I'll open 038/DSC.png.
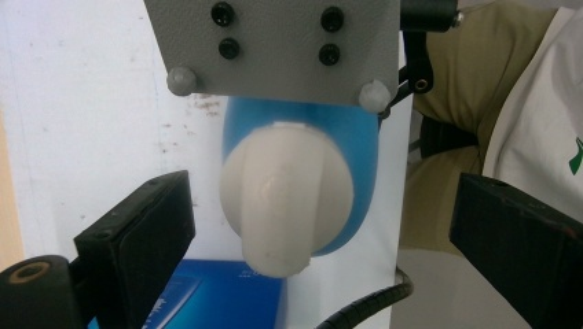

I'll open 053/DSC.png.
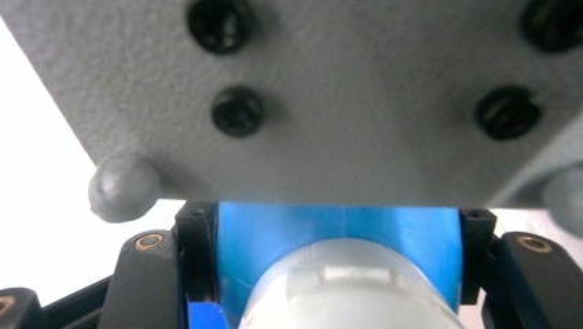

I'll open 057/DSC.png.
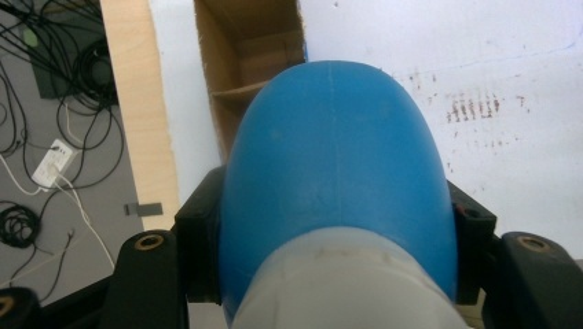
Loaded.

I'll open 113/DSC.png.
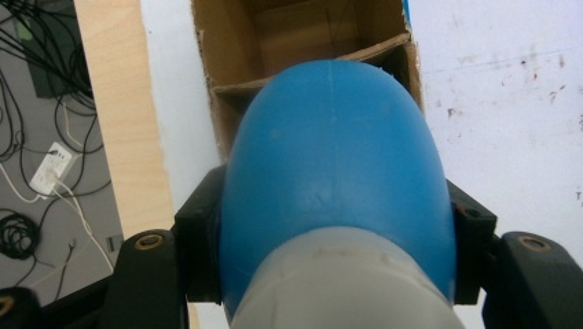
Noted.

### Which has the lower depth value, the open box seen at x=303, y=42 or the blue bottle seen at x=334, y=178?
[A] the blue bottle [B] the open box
[A]

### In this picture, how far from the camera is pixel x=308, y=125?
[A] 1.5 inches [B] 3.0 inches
[B]

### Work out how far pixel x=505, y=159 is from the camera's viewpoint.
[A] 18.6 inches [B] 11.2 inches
[B]

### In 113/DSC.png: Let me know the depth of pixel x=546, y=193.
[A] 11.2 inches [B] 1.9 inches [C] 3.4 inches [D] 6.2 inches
[A]

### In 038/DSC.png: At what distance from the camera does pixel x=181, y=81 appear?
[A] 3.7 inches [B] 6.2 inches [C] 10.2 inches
[A]

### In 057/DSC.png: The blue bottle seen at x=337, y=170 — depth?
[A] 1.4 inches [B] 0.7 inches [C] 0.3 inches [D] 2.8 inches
[D]

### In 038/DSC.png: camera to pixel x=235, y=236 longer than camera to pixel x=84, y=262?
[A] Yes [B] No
[A]

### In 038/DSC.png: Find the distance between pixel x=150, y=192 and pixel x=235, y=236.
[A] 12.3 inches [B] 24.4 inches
[A]

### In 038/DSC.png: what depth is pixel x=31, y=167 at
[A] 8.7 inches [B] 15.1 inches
[B]

